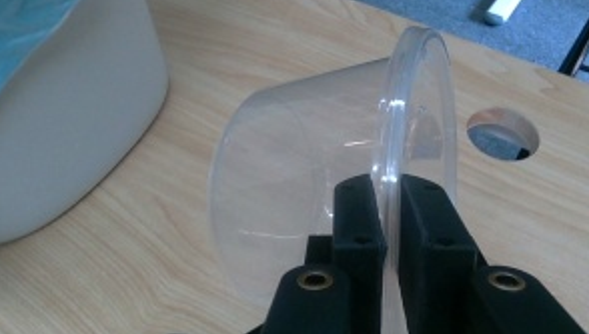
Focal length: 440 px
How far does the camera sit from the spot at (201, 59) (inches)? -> The depth is 13.9 in.
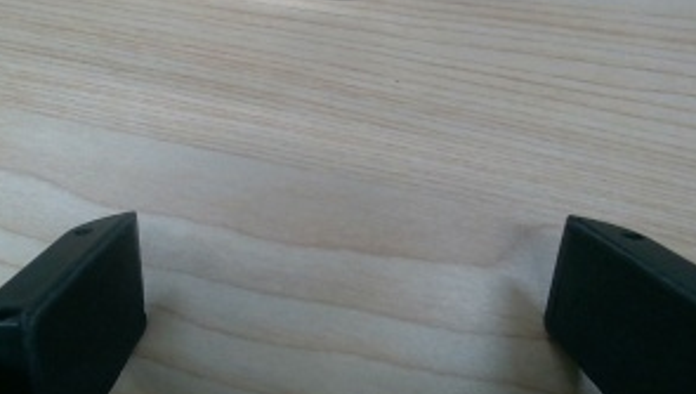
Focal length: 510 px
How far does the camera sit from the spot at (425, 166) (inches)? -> The depth is 4.8 in.
